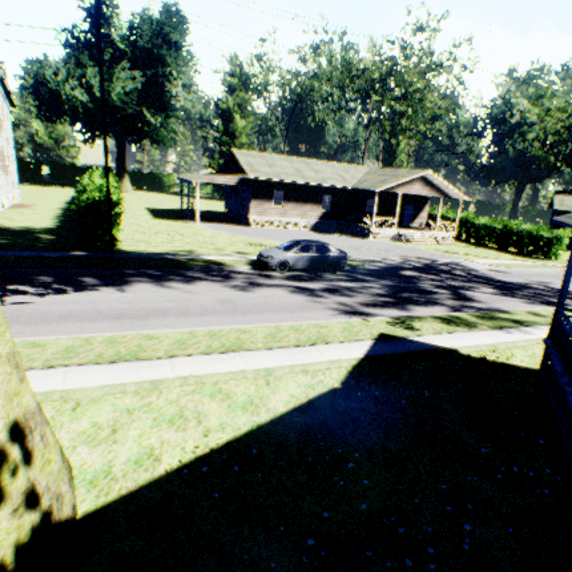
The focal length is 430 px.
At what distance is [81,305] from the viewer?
15289mm

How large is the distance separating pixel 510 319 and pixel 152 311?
1396cm

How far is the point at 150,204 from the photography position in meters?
54.0

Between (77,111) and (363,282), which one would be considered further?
(77,111)

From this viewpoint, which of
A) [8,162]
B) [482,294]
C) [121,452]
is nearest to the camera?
[121,452]

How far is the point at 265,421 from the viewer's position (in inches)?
343

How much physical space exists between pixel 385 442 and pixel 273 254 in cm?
1527

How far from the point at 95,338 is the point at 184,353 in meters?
2.58

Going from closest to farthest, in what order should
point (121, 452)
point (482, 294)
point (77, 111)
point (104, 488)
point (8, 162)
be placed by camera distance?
point (104, 488) < point (121, 452) < point (482, 294) < point (8, 162) < point (77, 111)

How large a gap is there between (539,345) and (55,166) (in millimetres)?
76483

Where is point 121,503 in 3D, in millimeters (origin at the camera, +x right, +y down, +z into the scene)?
(-2399, 3234, 6393)

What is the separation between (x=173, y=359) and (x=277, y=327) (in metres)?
3.86

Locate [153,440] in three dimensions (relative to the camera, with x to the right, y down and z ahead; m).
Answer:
(-2.38, 2.86, 7.93)

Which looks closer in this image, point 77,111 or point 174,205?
point 174,205

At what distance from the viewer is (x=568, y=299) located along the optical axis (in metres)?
21.8

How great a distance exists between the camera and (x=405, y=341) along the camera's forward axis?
44.4 feet

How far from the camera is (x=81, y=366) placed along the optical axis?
10.6 meters

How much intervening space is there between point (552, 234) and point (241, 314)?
1335 inches

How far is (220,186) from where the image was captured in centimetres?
7135

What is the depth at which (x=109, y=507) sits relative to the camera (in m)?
6.32

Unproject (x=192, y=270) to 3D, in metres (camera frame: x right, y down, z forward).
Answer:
(-4.44, -0.67, 21.66)

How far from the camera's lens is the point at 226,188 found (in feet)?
158

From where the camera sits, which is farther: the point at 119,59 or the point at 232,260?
the point at 119,59
